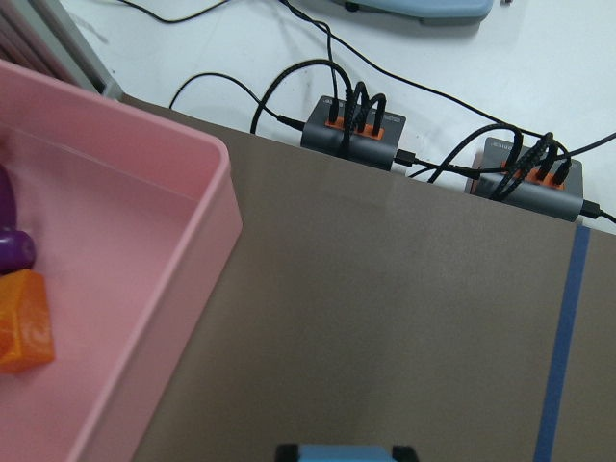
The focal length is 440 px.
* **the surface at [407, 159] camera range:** 47.0 cm
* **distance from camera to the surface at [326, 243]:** 37.8 cm
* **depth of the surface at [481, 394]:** 32.8 cm
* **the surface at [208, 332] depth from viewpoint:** 35.7 cm
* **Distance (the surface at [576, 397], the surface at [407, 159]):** 26.1 cm
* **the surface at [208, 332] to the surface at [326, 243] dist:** 12.1 cm
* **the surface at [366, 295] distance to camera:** 36.1 cm
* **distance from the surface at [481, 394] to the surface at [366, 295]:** 11.1 cm
